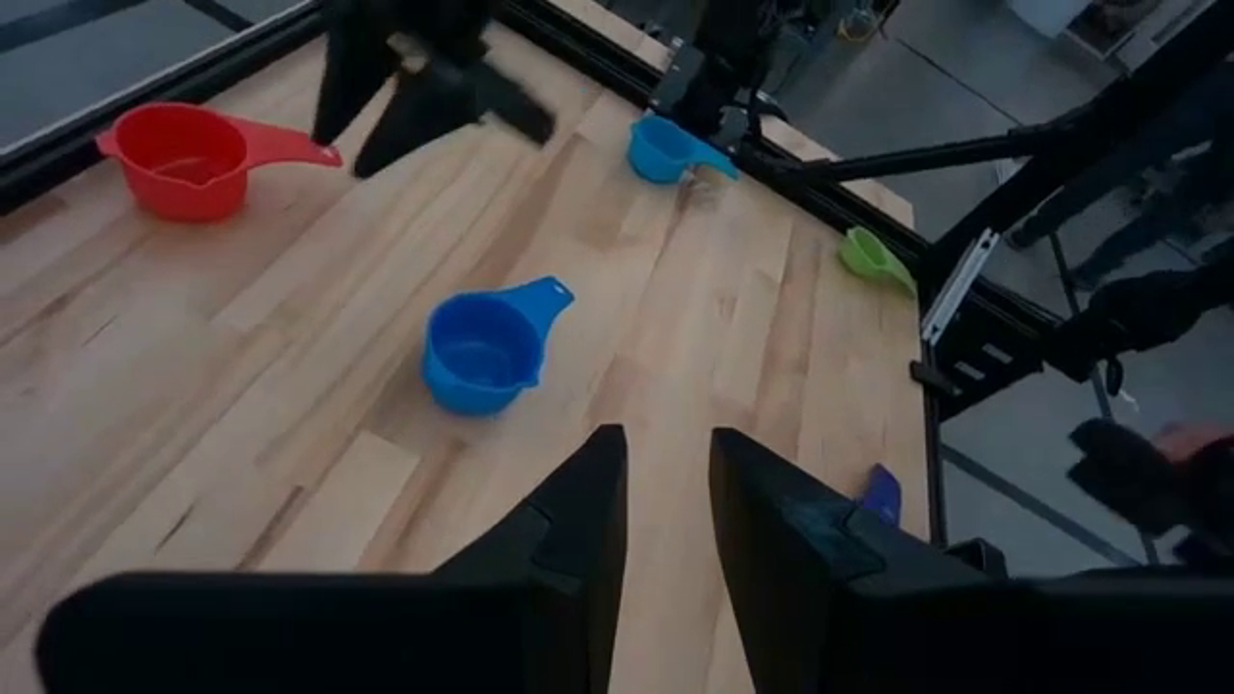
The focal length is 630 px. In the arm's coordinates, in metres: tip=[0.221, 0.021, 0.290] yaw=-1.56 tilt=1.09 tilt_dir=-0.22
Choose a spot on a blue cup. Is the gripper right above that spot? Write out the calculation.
Blue cup: pixel (490, 326)
Going straight down, the gripper lands: below the picture
Gap right in the picture: about 0.001 m
Gap up in the picture: about 0.251 m
Picture right, in the arm's axes = (cos(yaw), sin(yaw)) = (cos(-1.56), sin(-1.56)) = (0.011, -1.000)
Picture up, in the arm's axes = (-sin(yaw), cos(yaw)) = (1.000, 0.011)
Move = gap right * picture right + gap up * picture up = 0.001 * (0.011, -1.000) + 0.251 * (1.000, 0.011) = (0.251, 0.002) m
Goal = tip + move = (0.221, 0.021) + (0.251, 0.002) = (0.472, 0.023) m
Distance to move = sqrt(0.251^2 + 0.002^2) = 0.251 m
Lined up (within 0.02 m)? 0.251 >= 0.02, so no
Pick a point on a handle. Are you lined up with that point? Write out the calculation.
Handle: pixel (542, 297)
Going straight down, the gripper lands: below the picture
Gap right in the picture: about 0.033 m
Gap up in the picture: about 0.281 m
Picture right, in the arm's axes = (cos(yaw), sin(yaw)) = (cos(-1.56), sin(-1.56)) = (0.011, -1.000)
Picture up, in the arm's axes = (-sin(yaw), cos(yaw)) = (1.000, 0.011)
Move = gap right * picture right + gap up * picture up = 0.033 * (0.011, -1.000) + 0.281 * (1.000, 0.011) = (0.281, -0.030) m
Goal = tip + move = (0.221, 0.021) + (0.281, -0.030) = (0.502, -0.009) m
Distance to move = sqrt(0.281^2 + (-0.030)^2) = 0.283 m
Lined up (within 0.02 m)? 0.283 >= 0.02, so no
